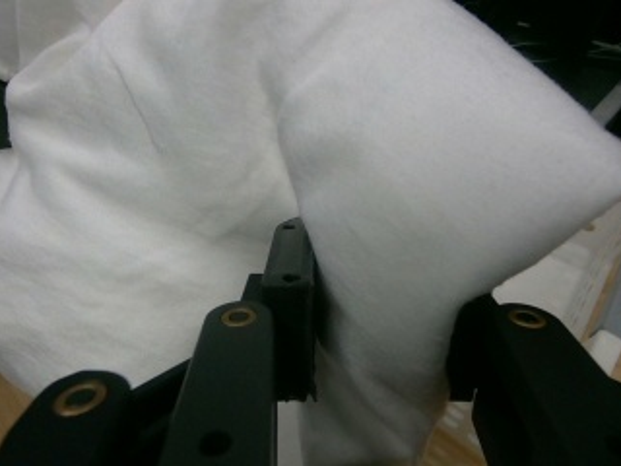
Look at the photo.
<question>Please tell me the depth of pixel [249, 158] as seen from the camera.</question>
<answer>approx. 104 mm</answer>
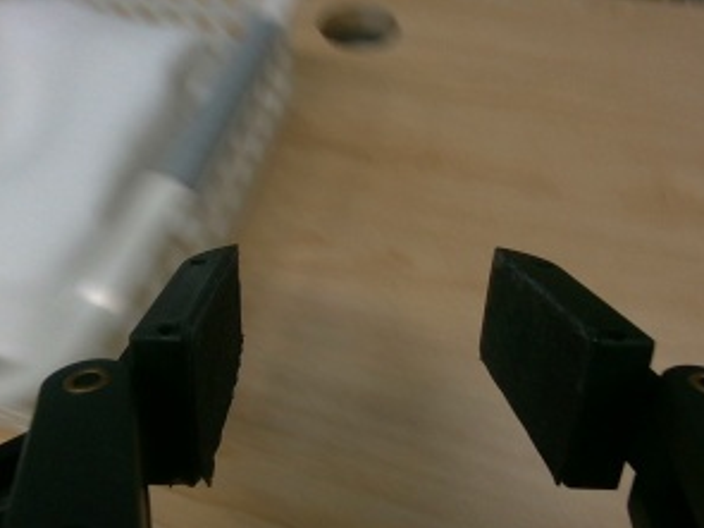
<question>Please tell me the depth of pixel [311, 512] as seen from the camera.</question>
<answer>approx. 163 mm</answer>
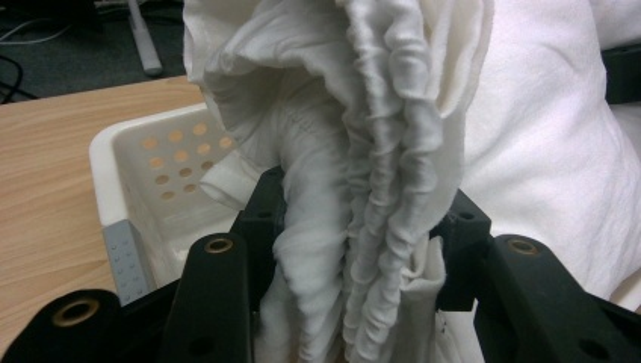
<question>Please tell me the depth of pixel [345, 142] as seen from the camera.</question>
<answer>approx. 80 mm</answer>
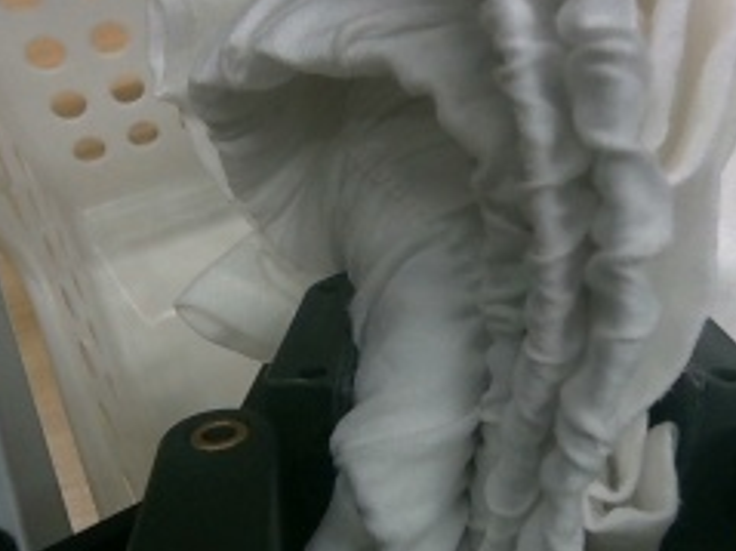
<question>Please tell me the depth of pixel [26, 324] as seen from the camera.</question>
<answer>approx. 188 mm</answer>
